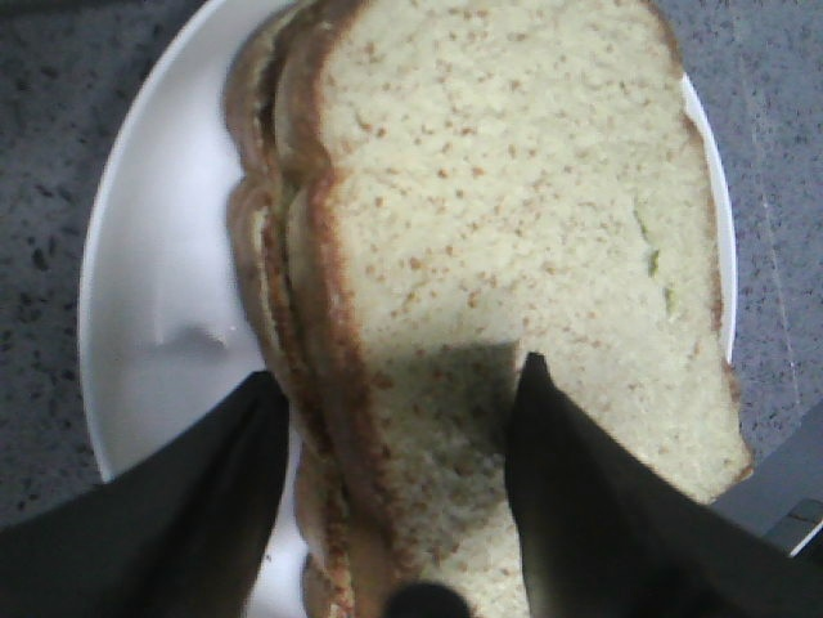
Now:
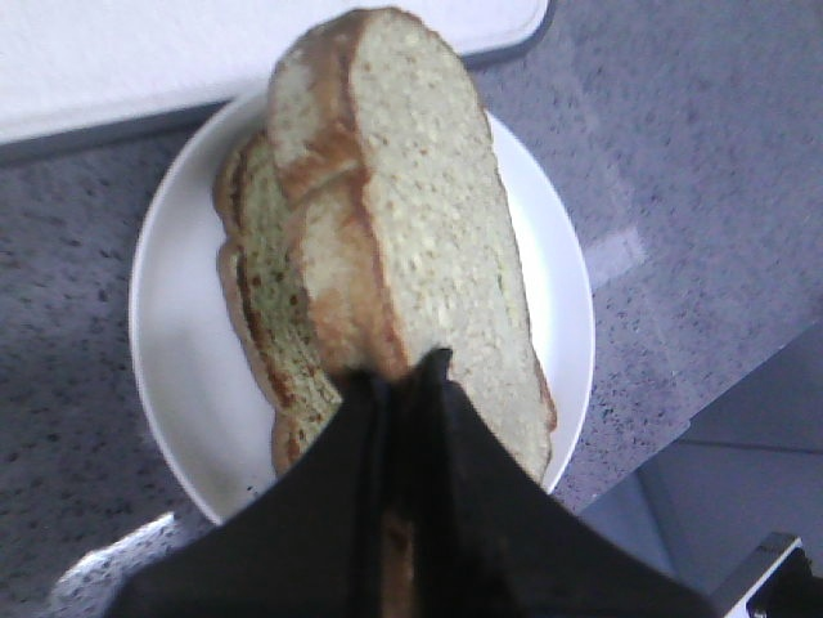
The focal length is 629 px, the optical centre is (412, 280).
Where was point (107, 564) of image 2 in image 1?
out of view
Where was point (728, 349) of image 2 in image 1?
out of view
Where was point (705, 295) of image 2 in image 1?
out of view
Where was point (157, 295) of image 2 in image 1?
[129, 268]
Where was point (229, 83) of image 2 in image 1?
out of view
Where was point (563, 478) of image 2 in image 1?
hidden
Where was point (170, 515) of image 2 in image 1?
hidden
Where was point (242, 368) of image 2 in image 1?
hidden
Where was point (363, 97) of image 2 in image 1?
moved
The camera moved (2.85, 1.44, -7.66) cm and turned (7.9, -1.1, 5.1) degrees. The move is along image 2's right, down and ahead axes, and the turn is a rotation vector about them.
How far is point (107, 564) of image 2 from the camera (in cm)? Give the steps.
Same point in image 1: out of view, so can't triangulate
Estimated depth ≈ 18.9 cm
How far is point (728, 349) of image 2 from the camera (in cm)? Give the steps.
Same point in image 1: out of view, so can't triangulate
Estimated depth ≈ 34.7 cm
